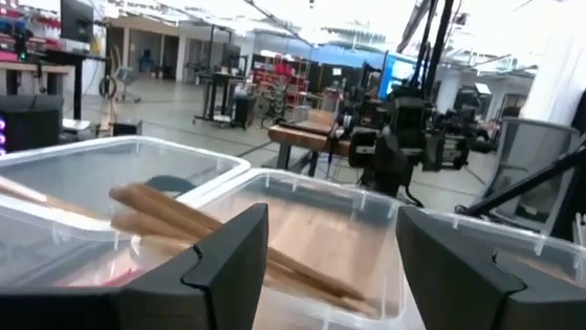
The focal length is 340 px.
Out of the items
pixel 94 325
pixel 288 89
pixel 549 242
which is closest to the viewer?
pixel 94 325

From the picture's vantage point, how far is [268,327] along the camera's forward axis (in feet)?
0.643

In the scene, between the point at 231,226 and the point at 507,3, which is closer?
the point at 231,226

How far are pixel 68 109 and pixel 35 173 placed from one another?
4072 mm

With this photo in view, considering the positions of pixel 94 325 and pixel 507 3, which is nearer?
pixel 94 325

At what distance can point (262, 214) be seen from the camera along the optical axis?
98 mm

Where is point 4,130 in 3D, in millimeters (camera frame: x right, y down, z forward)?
(-2244, -269, 2703)

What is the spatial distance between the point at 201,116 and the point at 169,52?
1.389 metres

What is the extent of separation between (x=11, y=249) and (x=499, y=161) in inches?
109.09

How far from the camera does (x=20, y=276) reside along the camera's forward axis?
0.957ft

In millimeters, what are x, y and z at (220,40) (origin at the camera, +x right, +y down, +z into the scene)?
(-1224, -2119, 5814)

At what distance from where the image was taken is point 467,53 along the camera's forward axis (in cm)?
487.5

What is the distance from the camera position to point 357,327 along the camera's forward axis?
18.1 centimetres

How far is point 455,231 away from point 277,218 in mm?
354

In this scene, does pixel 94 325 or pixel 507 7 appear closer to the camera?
pixel 94 325

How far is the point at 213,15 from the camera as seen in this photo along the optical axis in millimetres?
5599

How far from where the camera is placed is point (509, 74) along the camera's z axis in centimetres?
476.4

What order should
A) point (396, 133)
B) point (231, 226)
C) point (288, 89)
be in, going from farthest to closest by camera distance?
point (288, 89) > point (396, 133) > point (231, 226)

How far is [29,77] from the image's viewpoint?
3086mm

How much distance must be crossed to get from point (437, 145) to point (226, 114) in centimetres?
540.0

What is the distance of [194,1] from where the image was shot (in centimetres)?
552.4

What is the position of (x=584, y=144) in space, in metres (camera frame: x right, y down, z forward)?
(0.637, -0.046, 0.712)

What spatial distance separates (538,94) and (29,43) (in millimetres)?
5671
